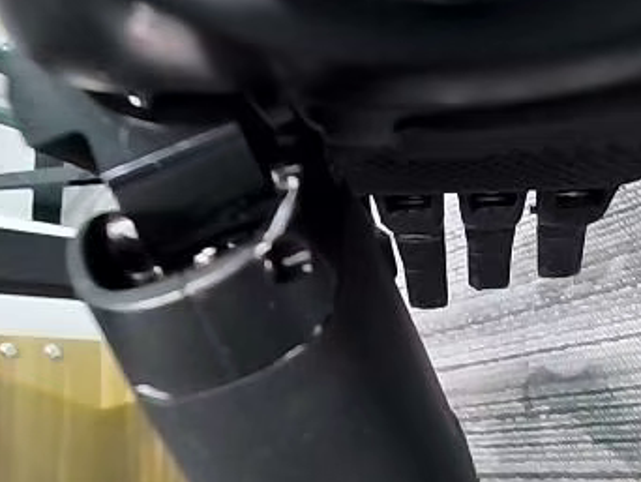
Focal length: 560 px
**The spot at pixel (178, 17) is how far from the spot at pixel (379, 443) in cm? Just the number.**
4.5

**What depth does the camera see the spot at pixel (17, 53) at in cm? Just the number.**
6.2

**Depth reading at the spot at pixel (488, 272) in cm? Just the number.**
16.9

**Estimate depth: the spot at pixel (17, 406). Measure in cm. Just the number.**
45.8

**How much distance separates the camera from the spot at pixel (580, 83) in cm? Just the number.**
5.0

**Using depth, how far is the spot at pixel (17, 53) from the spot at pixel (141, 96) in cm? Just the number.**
1.3

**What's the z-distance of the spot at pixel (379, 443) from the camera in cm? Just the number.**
6.1

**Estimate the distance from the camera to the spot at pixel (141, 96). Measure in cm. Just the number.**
5.9

